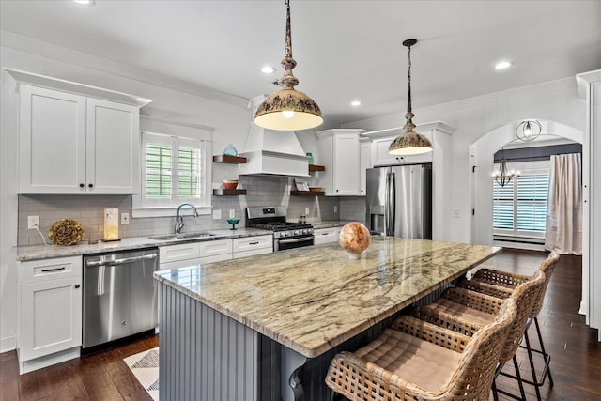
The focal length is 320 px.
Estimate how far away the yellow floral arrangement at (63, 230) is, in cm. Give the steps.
Opposite edges: (47, 232), (84, 232)
Real size ≈ 31.8 cm
Size in pixels = 84 − 47 = 37 px
Distance = focal length × real size / size in pixels = 320 × 31.8 / 37 = 275.0 cm
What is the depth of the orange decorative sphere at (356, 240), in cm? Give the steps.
Opposite edges: (354, 221), (354, 258)
Real size ≈ 25.8 cm
Size in pixels = 258 − 221 = 37 px
Distance = focal length × real size / size in pixels = 320 × 25.8 / 37 = 223.1 cm
